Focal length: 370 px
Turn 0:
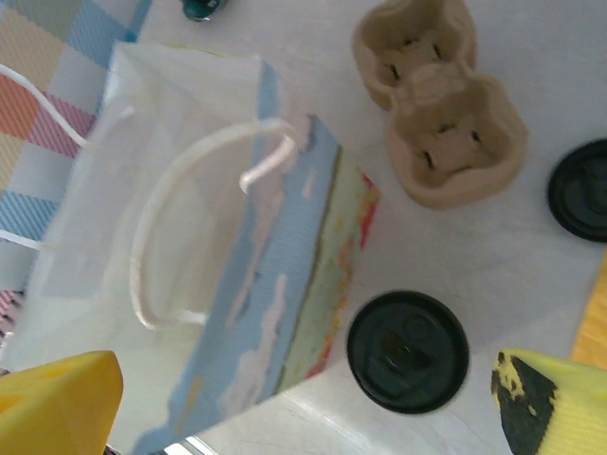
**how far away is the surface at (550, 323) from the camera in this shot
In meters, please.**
0.330

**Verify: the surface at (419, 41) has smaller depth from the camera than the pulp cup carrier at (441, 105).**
no

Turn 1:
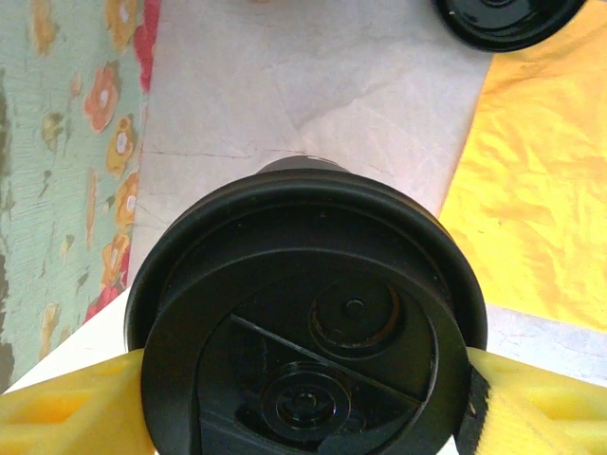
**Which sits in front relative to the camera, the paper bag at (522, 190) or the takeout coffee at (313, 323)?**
takeout coffee

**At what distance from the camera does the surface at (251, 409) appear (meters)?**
0.084

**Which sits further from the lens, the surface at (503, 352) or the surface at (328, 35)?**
surface at (503, 352)

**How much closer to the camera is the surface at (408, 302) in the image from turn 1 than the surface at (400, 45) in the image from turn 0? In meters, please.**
0.316

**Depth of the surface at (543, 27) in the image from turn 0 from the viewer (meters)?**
0.378

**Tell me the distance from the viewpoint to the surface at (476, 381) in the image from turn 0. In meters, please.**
0.345

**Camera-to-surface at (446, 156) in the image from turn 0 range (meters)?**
0.355

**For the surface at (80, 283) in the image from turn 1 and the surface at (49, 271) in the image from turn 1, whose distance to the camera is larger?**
surface at (80, 283) in the image from turn 1

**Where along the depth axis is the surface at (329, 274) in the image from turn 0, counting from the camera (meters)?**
0.337

